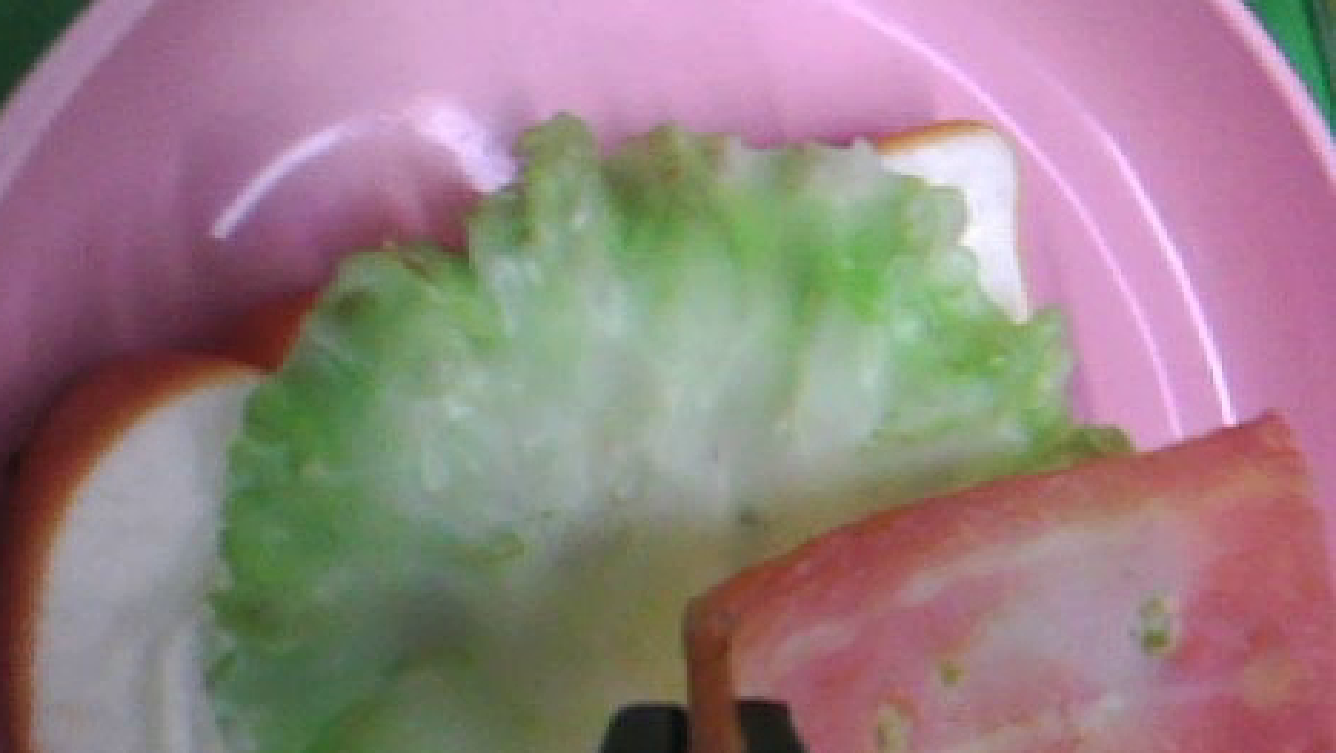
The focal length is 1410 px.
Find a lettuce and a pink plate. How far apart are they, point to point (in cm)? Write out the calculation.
Lettuce: pixel (690, 353), depth ≈ 15.5 cm
Pink plate: pixel (284, 95), depth ≈ 14.7 cm
Offset across the image ≈ 5.0 cm
Depth offset = 15.5 - 14.7 = 0.8 cm
Total distance = √(offset across the image² + depth offset²) = √(5.0² + 0.8²) = 5.1 cm
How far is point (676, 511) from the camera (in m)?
0.152
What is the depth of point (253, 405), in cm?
13.4
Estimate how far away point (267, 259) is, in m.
0.149
